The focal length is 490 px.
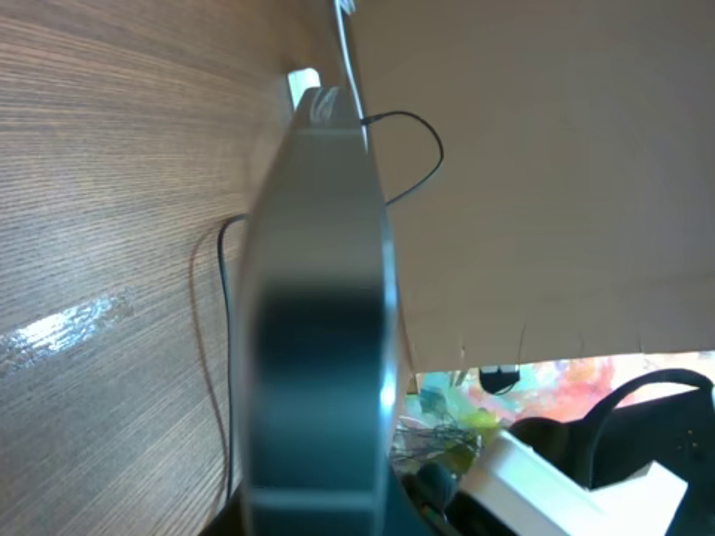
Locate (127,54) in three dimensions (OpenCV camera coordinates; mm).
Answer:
(-146, -135, 295)

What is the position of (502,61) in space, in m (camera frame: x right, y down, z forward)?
(0.256, -0.366, 0.872)

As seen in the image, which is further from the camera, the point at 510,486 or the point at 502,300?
the point at 502,300

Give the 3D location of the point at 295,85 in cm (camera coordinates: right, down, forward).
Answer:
(-7.3, -21.4, 56.4)

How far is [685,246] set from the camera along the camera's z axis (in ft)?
2.941

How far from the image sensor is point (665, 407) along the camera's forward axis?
22.1cm

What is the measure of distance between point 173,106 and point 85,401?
0.210 meters

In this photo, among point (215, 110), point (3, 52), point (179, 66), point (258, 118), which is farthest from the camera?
point (258, 118)

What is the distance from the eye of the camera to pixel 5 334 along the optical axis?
19.5 centimetres

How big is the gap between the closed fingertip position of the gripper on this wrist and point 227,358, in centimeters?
28.1

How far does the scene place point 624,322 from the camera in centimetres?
94.8

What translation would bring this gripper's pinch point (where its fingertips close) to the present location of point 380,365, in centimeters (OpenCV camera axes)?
(1.0, -2.3, -4.2)

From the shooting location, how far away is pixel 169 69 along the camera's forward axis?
1.100ft

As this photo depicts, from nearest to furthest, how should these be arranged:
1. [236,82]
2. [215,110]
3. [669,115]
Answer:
[215,110] < [236,82] < [669,115]

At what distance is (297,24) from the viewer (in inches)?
24.39

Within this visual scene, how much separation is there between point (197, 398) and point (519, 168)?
767 mm

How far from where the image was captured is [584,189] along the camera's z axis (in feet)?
2.950

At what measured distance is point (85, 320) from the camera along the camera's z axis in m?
0.237

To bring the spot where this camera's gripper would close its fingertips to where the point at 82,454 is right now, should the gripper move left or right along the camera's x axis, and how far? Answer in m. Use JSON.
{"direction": "left", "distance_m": 0.126}

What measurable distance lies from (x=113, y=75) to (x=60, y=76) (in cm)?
4.3

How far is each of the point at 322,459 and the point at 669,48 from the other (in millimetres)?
1008

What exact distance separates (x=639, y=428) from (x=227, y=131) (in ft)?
1.163

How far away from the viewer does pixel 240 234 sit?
1.316ft

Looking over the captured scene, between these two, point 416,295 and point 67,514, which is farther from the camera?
point 416,295

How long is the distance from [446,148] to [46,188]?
0.791 m

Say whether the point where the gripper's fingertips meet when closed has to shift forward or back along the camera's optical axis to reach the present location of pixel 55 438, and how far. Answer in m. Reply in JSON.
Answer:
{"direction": "forward", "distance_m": 0.117}

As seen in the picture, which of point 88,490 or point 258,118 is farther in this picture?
point 258,118
